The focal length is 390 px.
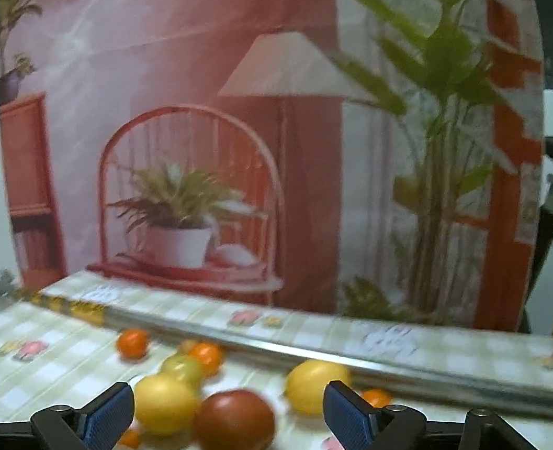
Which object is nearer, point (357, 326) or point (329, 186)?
point (357, 326)

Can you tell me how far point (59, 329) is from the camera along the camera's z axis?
49.2 cm

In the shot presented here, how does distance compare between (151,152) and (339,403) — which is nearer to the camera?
(339,403)

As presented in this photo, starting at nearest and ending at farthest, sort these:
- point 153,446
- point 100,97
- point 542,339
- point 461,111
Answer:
point 153,446 → point 542,339 → point 461,111 → point 100,97

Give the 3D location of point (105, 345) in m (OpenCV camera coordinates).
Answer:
(-0.220, 0.151, 0.455)

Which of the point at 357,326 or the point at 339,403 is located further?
the point at 357,326

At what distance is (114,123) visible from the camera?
77.9 cm

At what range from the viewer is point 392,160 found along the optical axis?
0.683m

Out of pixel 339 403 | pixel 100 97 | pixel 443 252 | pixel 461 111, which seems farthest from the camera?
pixel 100 97

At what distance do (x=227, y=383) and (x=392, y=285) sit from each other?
0.443 metres

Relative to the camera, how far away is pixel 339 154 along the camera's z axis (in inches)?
27.69

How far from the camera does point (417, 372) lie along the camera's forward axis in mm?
365

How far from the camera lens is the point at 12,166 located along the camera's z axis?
86.2 centimetres

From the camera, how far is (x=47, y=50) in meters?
0.771

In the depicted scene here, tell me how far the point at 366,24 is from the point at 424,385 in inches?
23.35

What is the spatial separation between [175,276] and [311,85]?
0.490 metres

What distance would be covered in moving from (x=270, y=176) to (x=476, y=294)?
1.493ft

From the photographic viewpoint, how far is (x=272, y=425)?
282 millimetres

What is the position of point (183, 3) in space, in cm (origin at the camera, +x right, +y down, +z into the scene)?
(-16.9, -45.6, 69.0)

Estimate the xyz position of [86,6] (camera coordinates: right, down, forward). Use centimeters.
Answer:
(-40.8, -52.9, 72.8)

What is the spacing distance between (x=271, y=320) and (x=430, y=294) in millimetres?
351

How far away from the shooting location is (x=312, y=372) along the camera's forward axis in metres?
0.337

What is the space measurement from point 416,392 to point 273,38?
61.9 cm
